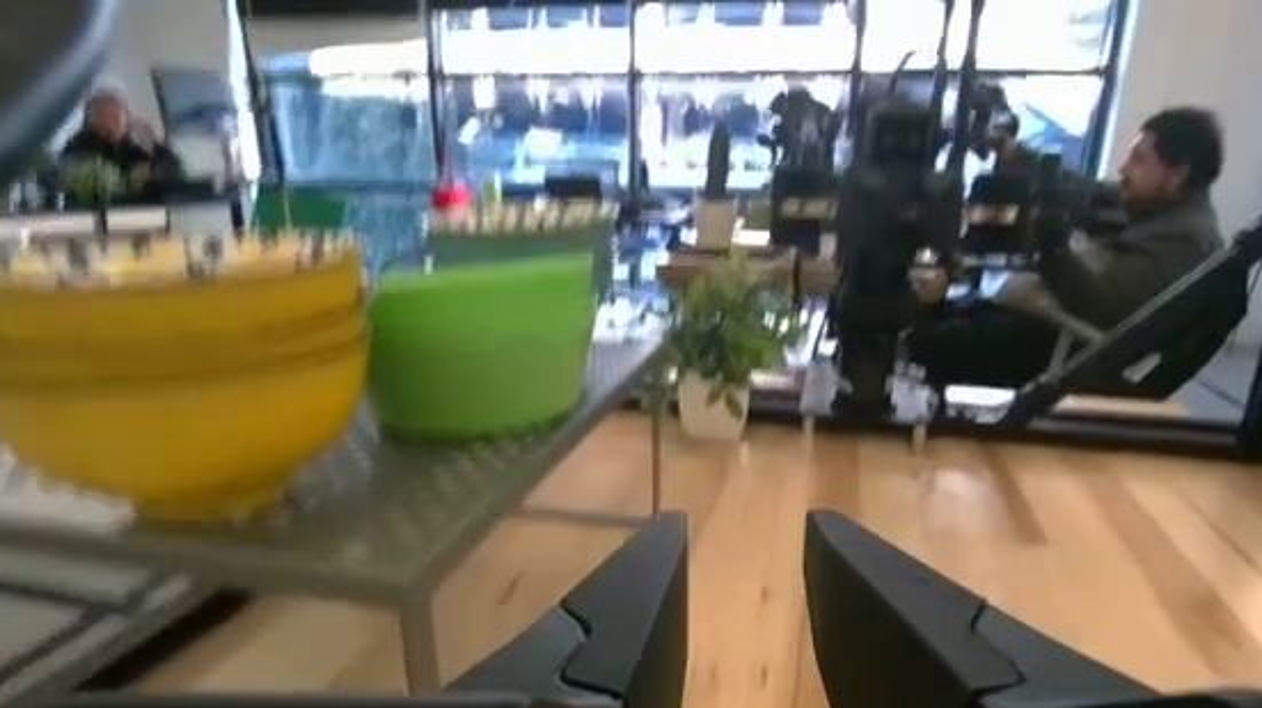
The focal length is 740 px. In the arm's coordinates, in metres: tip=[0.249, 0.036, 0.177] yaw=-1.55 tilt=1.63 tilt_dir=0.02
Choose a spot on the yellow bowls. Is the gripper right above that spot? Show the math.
Yellow bowls: pixel (163, 367)
Going straight down, the gripper lands: below the picture
Error right in the picture ≈ -0.151 m
Error up in the picture ≈ 0.093 m
Picture right, in the arm's axes = (cos(yaw), sin(yaw)) = (cos(-1.55), sin(-1.55)) = (0.021, -1.000)
Picture up, in the arm's axes = (-sin(yaw), cos(yaw)) = (1.000, 0.021)
Move = error right × picture right + error up × picture up = -0.151 × (0.021, -1.000) + 0.093 × (1.000, 0.021) = (0.090, 0.153) m
Goal = tip + move = (0.249, 0.036) + (0.090, 0.153) = (0.339, 0.189) m
Length of the move = √(0.090² + 0.153²) = 0.178 m
Lined up (within 0.02 m)? 0.178 ≥ 0.02, so no
